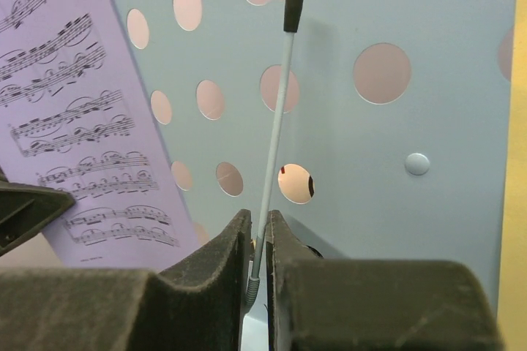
end effector to the lavender score sheet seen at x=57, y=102 axial: 12.6 cm.
the lavender score sheet offset left or right of the gripper: Left: 16.2 cm.
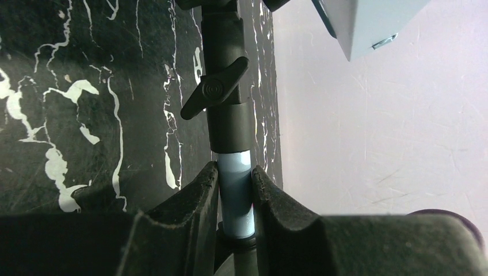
the small black knob seen at x=214, y=89 offset left or right of the gripper: Left: 0.9 cm.
